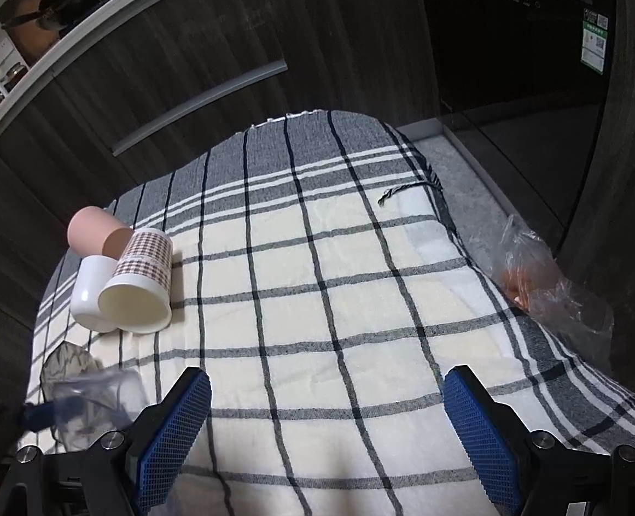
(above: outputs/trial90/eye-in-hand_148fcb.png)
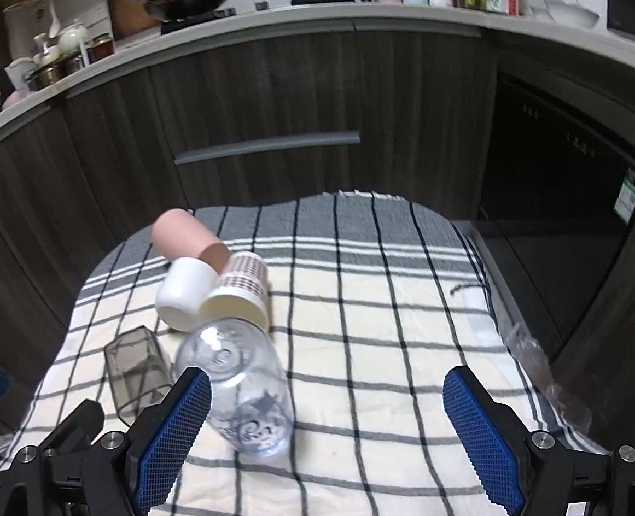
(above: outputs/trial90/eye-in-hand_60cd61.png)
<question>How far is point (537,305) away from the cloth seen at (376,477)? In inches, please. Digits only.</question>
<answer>27.6</answer>
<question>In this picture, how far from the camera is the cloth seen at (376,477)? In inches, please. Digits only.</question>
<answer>9.0</answer>
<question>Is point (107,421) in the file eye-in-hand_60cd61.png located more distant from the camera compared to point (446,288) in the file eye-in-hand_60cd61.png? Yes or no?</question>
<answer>no</answer>
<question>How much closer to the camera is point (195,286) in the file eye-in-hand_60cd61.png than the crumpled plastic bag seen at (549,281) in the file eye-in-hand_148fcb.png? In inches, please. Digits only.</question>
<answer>5.8</answer>
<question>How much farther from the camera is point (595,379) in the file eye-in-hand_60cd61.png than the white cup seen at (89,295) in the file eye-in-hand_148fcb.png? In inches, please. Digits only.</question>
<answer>6.7</answer>
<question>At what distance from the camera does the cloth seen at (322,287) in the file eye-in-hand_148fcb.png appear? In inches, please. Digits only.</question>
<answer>10.6</answer>
